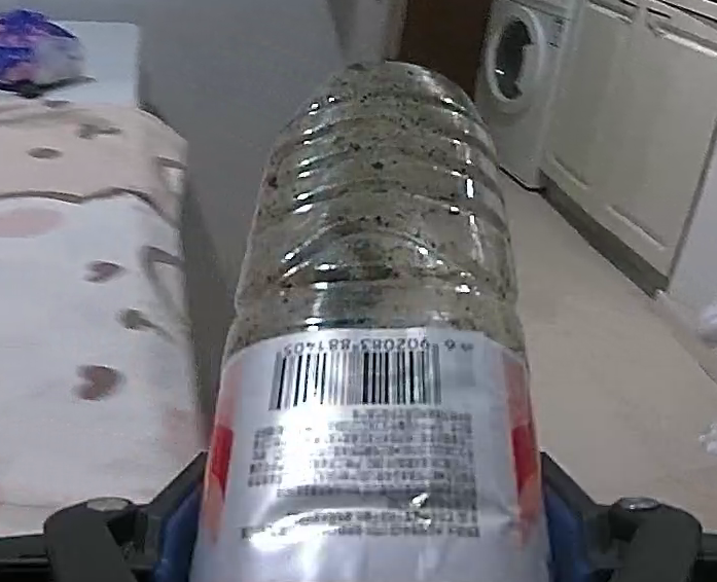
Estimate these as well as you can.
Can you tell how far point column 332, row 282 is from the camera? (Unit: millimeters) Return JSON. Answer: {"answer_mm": 130}
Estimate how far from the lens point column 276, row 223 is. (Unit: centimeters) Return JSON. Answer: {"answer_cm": 14.8}
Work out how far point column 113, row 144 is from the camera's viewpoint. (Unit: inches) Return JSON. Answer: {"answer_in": 23.2}
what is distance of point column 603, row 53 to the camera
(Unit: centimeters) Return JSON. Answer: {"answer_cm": 243.5}
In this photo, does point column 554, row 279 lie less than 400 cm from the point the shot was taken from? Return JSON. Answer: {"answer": true}
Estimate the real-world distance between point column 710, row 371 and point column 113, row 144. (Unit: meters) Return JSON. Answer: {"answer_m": 1.790}
